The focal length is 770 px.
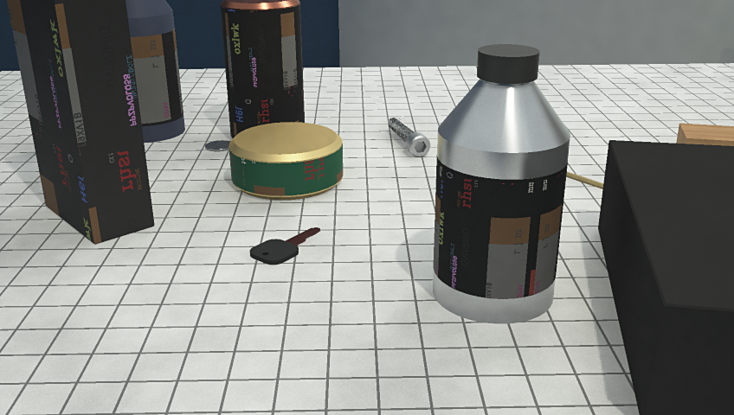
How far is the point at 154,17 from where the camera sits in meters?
0.642

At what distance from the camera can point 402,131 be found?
0.658 m

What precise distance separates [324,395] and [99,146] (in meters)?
0.227

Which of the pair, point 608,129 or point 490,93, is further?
point 608,129

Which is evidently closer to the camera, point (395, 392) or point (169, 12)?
point (395, 392)

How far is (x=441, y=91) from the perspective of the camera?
83.0cm

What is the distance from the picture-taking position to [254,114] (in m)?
0.645

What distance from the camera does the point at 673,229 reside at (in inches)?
14.21

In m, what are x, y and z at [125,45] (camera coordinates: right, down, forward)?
(-0.146, -0.098, 0.464)

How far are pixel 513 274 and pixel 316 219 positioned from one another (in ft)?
0.575

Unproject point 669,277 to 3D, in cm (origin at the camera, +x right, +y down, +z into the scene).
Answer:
(12.6, 2.9, 31.9)

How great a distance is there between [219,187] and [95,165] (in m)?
0.120

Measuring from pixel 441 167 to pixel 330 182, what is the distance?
7.27 inches

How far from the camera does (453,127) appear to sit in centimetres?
38.2

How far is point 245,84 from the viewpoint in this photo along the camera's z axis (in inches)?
25.08

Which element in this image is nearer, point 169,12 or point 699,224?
point 699,224

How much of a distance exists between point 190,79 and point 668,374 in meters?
0.695

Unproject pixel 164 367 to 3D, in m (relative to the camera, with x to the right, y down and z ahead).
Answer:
(-0.097, 0.077, 0.368)

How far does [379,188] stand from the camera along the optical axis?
1.884ft

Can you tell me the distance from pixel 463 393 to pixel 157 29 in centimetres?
43.9

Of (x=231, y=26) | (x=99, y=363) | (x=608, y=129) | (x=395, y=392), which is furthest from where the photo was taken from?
(x=608, y=129)

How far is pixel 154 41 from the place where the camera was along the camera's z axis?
648 mm

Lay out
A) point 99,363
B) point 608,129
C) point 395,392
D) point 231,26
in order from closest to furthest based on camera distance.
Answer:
point 395,392, point 99,363, point 231,26, point 608,129
